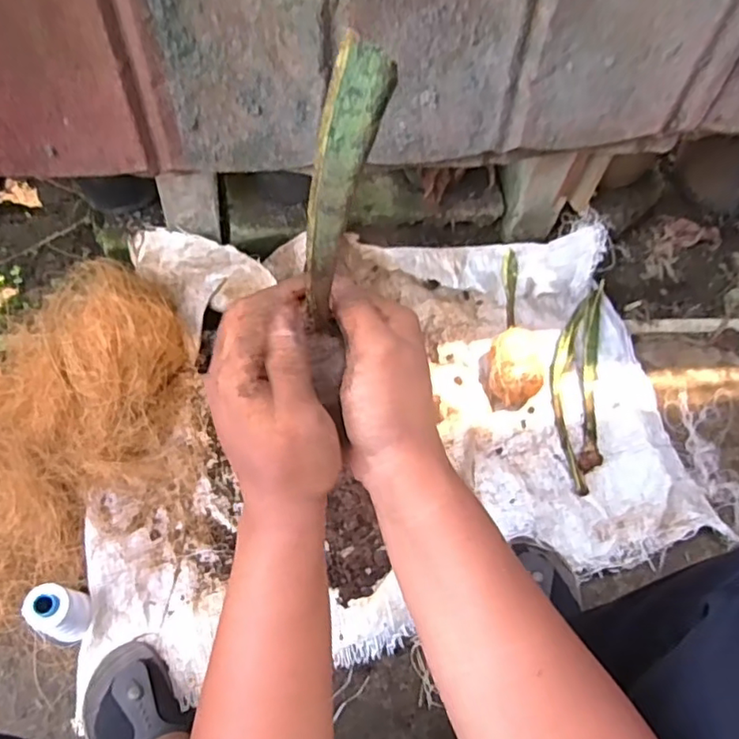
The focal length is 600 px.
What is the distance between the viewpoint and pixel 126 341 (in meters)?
0.706

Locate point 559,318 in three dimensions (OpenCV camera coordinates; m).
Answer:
(0.285, -0.062, 0.973)

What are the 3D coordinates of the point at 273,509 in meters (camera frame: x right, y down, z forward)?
(-0.056, 0.084, 0.334)

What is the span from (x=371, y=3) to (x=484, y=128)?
7.20 inches

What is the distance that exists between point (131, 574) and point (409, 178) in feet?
2.374

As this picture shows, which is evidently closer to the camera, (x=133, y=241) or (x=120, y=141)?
(x=120, y=141)

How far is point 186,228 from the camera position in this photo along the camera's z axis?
0.871 metres

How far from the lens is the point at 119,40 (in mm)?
596

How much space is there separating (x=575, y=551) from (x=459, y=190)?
554 millimetres

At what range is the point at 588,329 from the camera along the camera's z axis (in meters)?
0.958

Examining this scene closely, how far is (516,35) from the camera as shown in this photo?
2.190ft

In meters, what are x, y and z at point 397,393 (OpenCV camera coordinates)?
(0.014, 0.017, 0.334)

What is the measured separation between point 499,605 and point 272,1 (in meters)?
0.556

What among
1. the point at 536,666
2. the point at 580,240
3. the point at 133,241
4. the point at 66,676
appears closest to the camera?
the point at 536,666

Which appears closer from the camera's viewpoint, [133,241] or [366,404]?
[366,404]

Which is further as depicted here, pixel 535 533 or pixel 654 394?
pixel 654 394

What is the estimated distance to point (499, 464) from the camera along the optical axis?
841 millimetres

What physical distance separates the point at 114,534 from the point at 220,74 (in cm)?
52.8

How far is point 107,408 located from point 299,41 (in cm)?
43.1

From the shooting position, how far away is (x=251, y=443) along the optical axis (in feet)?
1.081

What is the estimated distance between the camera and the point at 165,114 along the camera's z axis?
2.149ft

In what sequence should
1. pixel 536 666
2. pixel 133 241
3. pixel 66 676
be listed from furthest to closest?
pixel 133 241 > pixel 66 676 > pixel 536 666

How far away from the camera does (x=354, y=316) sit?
0.347 metres
